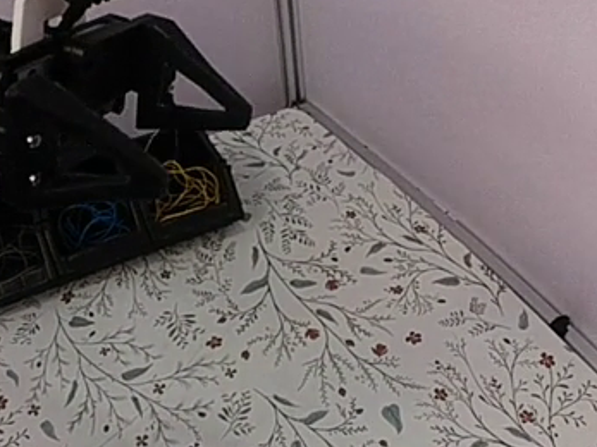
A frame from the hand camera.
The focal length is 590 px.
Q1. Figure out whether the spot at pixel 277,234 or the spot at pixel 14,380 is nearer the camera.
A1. The spot at pixel 14,380.

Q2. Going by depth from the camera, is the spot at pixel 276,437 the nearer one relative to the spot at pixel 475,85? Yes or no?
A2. Yes.

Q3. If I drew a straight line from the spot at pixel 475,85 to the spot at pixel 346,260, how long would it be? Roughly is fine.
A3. Approximately 0.26 m.

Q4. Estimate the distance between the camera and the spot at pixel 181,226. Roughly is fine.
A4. Approximately 0.71 m.

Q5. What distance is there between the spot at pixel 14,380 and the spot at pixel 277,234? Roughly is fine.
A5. Approximately 0.37 m.

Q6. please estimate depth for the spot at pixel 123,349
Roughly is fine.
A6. Approximately 0.61 m.

